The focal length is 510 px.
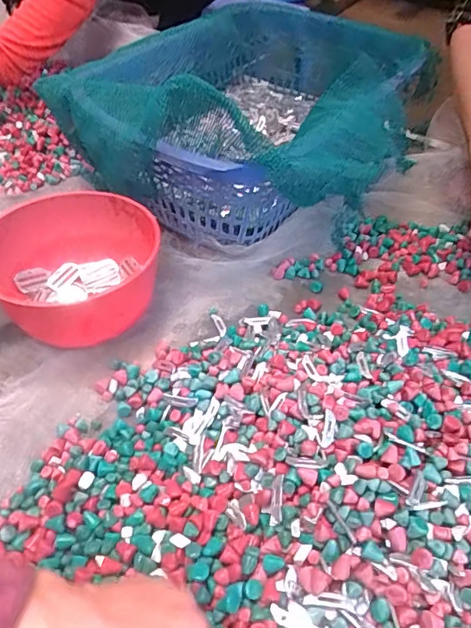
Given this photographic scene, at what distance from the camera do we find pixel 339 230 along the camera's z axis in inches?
26.96

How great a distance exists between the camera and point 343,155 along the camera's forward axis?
1.880 feet

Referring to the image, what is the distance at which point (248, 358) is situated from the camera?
1.735 ft

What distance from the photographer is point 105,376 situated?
1.745 ft

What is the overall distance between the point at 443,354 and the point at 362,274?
14.9 cm

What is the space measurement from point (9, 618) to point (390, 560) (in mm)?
255

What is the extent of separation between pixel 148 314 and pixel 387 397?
28.6 cm

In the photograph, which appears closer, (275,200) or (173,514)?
(173,514)

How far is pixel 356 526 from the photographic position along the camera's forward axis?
1.259 ft

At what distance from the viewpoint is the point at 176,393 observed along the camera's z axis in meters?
0.507

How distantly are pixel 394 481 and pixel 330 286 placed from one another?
0.941ft

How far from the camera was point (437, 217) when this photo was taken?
76.9 centimetres

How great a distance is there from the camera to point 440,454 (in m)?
0.429

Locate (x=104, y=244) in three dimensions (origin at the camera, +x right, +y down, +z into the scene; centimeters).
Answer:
(-16.2, -8.5, 63.1)

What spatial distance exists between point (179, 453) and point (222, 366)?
0.331ft

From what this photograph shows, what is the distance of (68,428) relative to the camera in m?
0.487

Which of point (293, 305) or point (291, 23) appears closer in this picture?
point (293, 305)

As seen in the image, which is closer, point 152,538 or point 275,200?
point 152,538

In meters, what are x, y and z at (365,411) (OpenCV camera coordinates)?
(0.117, 0.088, 0.458)

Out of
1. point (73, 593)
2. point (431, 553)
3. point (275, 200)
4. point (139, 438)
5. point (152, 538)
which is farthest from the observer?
point (275, 200)

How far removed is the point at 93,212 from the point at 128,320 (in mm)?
151

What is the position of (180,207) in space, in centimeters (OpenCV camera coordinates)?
(-6.9, -13.5, 64.7)

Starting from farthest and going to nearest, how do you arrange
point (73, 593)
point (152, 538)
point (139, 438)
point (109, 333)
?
point (109, 333) > point (139, 438) > point (152, 538) > point (73, 593)
